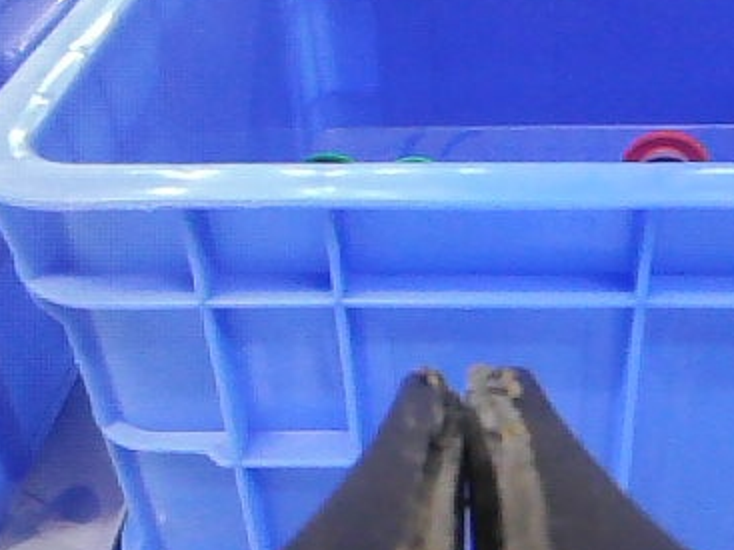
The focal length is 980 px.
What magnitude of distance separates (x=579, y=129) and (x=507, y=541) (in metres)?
0.468

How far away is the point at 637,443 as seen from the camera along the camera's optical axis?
23.6 cm

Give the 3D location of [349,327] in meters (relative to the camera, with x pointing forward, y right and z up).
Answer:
(0.221, -0.004, -0.012)

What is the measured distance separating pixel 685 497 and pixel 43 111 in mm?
180

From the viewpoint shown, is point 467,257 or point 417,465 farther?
point 467,257

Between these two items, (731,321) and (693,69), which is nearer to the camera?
(731,321)

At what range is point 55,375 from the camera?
0.357 m

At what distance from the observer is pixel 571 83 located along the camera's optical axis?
1.691 ft

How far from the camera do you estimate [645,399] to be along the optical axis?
0.744ft

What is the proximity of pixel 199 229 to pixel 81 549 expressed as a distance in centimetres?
14.7

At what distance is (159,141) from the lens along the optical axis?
0.299 meters

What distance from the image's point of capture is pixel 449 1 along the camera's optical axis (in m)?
0.499

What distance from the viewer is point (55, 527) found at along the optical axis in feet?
1.041

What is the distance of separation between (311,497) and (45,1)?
184mm

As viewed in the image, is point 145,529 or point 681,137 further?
point 681,137

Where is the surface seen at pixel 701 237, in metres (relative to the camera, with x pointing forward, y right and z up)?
(0.197, 0.069, 0.008)

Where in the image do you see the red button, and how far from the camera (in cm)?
[669,147], 40.5 cm

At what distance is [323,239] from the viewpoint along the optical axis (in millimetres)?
207
